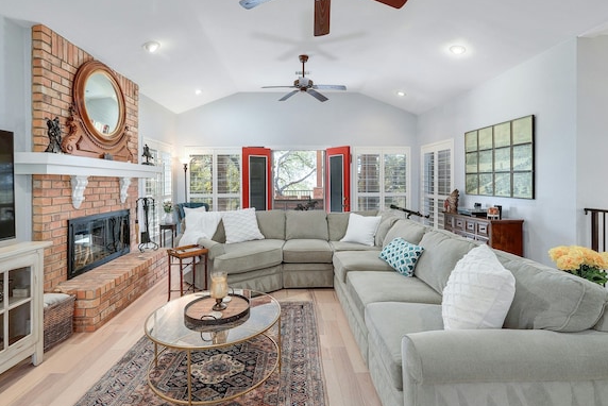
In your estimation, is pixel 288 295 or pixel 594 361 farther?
pixel 288 295

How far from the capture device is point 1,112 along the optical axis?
2.64m

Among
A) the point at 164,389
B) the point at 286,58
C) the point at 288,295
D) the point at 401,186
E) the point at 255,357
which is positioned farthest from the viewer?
the point at 401,186

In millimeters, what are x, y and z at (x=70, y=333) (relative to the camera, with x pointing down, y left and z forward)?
(1079, 1934, 2777)

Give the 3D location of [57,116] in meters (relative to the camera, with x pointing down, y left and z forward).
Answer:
(-0.80, 2.27, 3.10)

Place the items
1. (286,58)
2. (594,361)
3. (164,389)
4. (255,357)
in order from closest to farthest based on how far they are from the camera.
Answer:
(594,361) < (164,389) < (255,357) < (286,58)

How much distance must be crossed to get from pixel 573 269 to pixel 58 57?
4.24 m

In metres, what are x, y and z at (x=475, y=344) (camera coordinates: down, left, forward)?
(0.58, -0.70, 1.39)

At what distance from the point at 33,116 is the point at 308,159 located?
880cm

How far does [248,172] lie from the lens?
674cm

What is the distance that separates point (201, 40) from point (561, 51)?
3.90 m

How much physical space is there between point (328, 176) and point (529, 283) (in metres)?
5.58

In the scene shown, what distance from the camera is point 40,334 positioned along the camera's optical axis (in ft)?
7.65

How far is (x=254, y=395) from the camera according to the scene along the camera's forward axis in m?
2.00

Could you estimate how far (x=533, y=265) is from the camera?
69.8 inches

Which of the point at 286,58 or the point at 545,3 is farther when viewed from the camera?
the point at 286,58

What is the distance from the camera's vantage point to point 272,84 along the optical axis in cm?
627

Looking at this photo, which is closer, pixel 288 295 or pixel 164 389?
pixel 164 389

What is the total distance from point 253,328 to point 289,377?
0.46 metres

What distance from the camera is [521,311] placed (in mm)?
1607

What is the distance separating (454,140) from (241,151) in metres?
3.87

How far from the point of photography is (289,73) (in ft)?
18.4

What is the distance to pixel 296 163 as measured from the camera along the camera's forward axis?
1128 centimetres
